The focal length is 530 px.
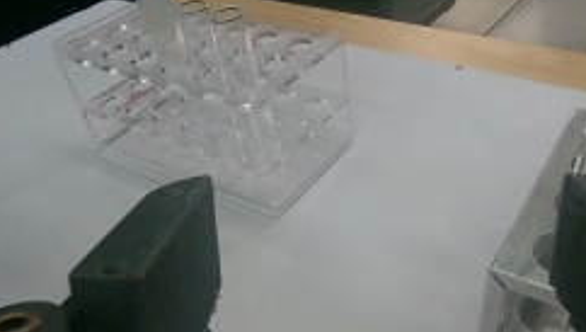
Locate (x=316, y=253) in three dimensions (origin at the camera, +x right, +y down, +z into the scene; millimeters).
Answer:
(12, 45, 267)

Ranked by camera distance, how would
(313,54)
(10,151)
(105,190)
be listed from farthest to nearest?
(10,151)
(105,190)
(313,54)

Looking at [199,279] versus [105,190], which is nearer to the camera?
[199,279]

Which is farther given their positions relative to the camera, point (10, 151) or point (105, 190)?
point (10, 151)

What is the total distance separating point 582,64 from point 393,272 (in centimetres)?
29.1

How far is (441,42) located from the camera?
1.581ft

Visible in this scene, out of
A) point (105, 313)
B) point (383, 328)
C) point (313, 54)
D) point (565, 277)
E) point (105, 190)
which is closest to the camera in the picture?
point (105, 313)

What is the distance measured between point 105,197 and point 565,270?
0.943ft

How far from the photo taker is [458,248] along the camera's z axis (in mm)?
256

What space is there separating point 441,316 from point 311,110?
0.474 feet

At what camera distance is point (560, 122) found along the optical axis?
1.072ft

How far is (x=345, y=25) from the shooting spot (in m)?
0.538

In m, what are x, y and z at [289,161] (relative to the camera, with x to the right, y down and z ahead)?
(-0.001, -0.002, 0.324)

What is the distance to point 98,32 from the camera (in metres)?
0.346

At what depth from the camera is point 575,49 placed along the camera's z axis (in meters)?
1.828

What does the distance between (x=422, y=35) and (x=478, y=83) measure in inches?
5.42

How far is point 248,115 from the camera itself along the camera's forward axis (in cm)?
26.0

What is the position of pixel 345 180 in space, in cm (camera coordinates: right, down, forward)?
(3.1, 0.9, 31.0)

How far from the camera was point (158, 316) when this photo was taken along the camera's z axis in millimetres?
74

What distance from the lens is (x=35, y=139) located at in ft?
1.291

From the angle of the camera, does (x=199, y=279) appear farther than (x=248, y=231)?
No

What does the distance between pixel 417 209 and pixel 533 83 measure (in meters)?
0.157

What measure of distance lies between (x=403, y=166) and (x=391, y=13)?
1.427 meters
